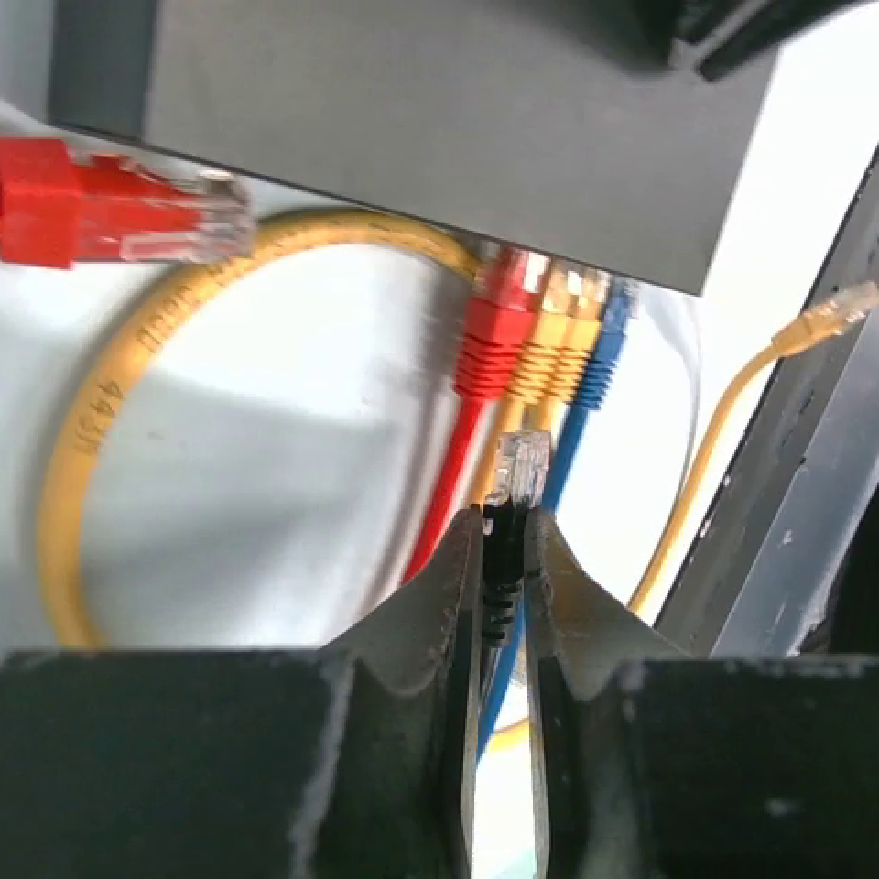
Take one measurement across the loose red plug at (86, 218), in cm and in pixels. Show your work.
Actual size ≈ 1.4 cm
Edges: (85, 260), (88, 155)
Size in the image = sqrt((88 - 85)^2 + (260 - 155)^2) = 105 px
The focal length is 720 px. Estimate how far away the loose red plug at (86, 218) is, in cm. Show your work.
Distance from the camera = focal length * actual size / size in the image = 720 * 1.4 / 105 = 9.6 cm
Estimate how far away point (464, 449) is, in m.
0.18
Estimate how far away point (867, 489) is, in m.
0.80
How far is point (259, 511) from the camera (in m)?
0.14
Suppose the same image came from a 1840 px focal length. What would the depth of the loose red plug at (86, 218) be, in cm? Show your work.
Distance from the camera = focal length * actual size / size in the image = 1840 * 1.4 / 105 = 24.5 cm
